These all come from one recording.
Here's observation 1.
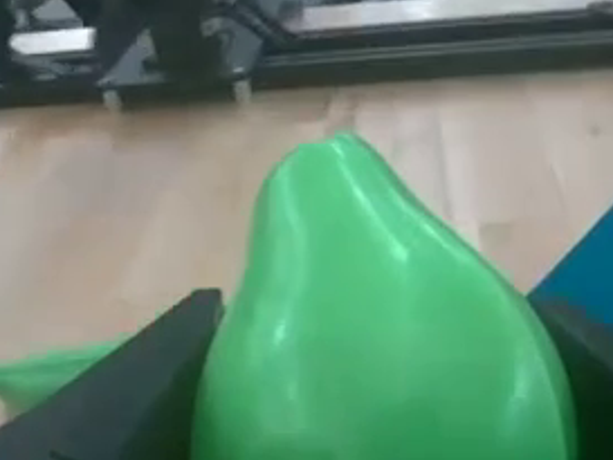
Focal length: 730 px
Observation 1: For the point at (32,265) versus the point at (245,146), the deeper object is the point at (245,146).
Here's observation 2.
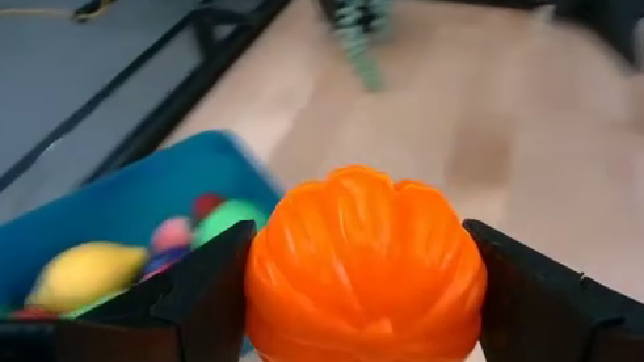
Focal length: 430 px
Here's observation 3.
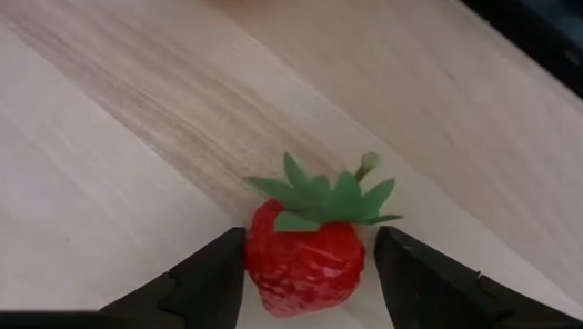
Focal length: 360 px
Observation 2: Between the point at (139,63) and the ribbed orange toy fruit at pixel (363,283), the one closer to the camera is the ribbed orange toy fruit at pixel (363,283).
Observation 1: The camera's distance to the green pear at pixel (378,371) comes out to 0.07 m.
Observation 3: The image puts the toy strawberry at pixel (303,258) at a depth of 0.08 m.
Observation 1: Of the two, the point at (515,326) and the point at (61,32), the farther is the point at (61,32).
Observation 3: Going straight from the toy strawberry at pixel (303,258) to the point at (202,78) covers 0.06 m.
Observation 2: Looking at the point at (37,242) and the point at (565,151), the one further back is the point at (565,151).
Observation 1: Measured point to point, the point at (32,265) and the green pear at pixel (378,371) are 0.39 m apart.
